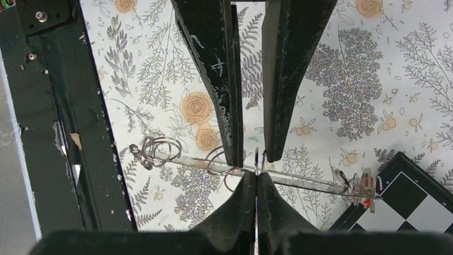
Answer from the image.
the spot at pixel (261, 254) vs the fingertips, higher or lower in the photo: Lower.
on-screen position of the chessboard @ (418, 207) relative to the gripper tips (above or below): Below.
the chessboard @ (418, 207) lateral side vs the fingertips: Right.
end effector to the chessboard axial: 6.7 centimetres.
